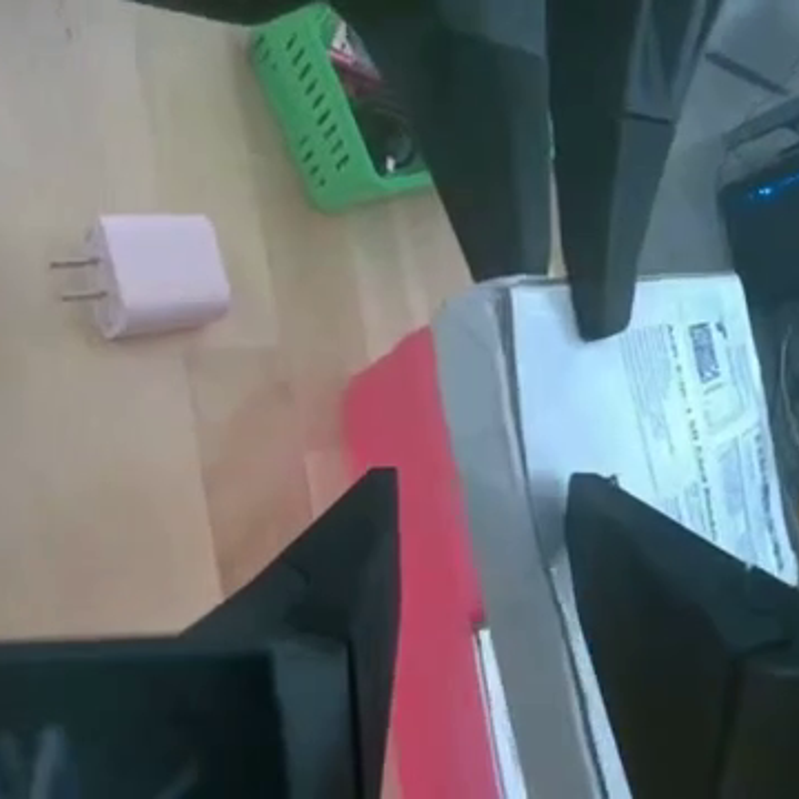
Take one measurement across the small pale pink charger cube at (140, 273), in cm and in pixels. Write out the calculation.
Actual size ≈ 4.1 cm
Edge pixels: (132, 216), (148, 330)
Size in pixels = √((148 − 132)² + (330 − 216)²) = 115 px
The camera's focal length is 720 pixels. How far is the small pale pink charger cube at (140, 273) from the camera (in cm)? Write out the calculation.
Depth = focal length × actual size / size in pixels = 720 × 4.1 / 115 = 25.7 cm
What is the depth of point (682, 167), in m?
2.71
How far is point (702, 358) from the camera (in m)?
0.15
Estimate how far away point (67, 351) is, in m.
0.26
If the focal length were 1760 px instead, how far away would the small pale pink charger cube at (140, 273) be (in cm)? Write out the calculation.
Depth = focal length × actual size / size in pixels = 1760 × 4.1 / 115 = 62.7 cm
